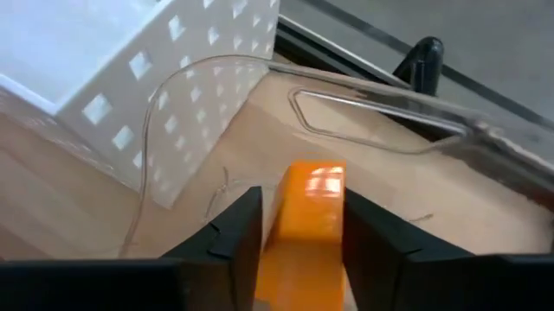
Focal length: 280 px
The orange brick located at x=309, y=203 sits 20 mm from the gripper's fingertips.
